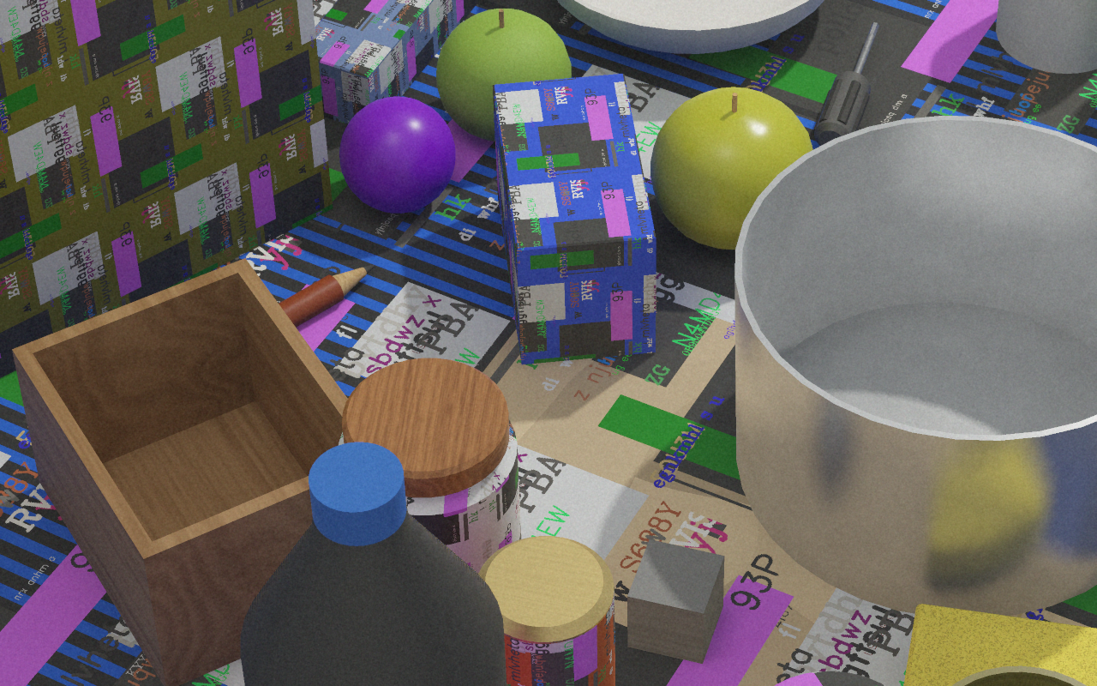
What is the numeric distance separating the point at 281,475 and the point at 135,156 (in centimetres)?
16.3

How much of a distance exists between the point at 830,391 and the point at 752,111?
5.53 inches

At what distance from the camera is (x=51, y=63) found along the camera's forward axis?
4.408ft

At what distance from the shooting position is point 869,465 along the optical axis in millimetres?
1266

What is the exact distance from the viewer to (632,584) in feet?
4.247

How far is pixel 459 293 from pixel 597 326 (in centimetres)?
8.4

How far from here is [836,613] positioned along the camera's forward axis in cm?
132.4

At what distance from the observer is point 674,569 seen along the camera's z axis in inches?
51.17

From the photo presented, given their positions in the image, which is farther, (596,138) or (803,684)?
(596,138)

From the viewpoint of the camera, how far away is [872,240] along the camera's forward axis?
141.8cm

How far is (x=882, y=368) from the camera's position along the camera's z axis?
142.2cm

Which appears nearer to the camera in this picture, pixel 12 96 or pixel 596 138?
pixel 12 96

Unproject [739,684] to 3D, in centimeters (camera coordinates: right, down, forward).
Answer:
(8.1, 14.4, 129.8)

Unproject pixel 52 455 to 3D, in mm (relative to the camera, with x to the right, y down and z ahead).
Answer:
(-216, 49, 1336)

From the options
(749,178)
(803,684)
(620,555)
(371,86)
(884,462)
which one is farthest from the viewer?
(371,86)

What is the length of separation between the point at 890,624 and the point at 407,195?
13.02 inches

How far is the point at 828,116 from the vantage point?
60.10 inches
